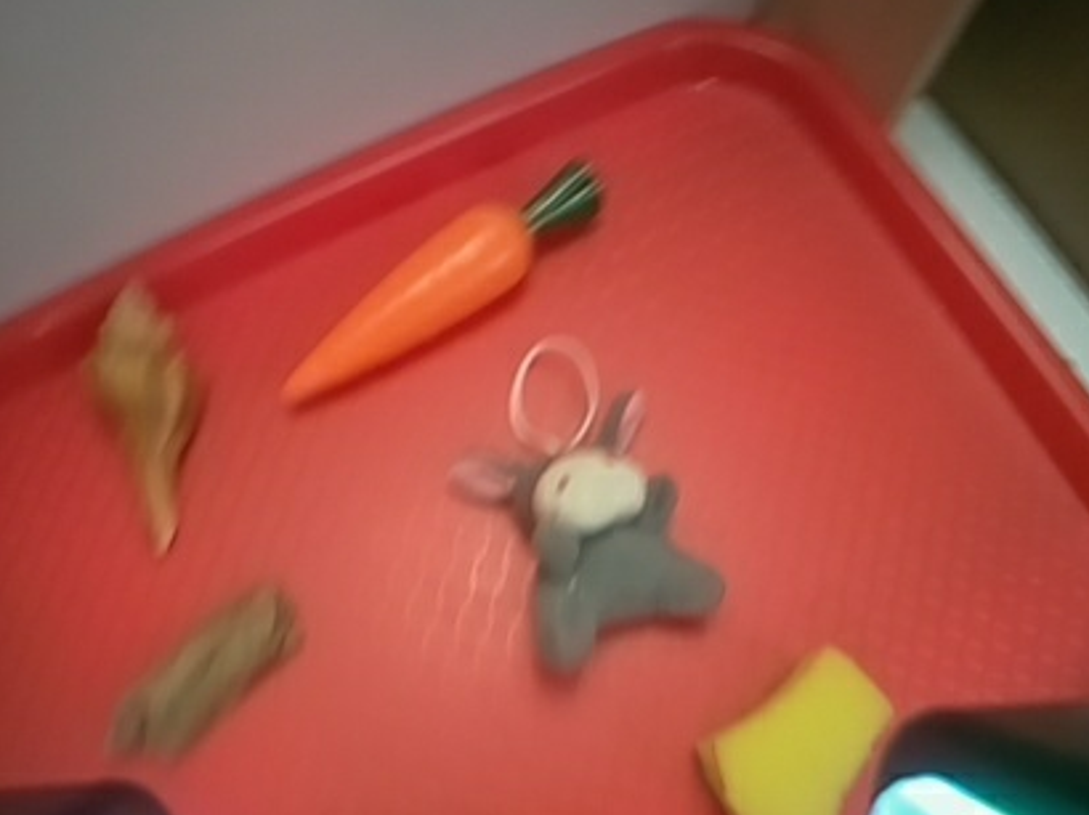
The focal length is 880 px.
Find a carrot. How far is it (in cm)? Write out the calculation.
Location: (471, 261)
Edges: (283, 394), (594, 177)
Span in pixels = sqrt((594 - 283)^2 + (394 - 177)^2) = 379 px
Physical span: about 12.7 cm
Depth = focal length * physical span / span in pixels = 880 * 12.7 / 379 = 29.5 cm
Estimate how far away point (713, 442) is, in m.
0.29
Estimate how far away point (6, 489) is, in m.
0.28
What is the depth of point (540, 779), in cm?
26.3
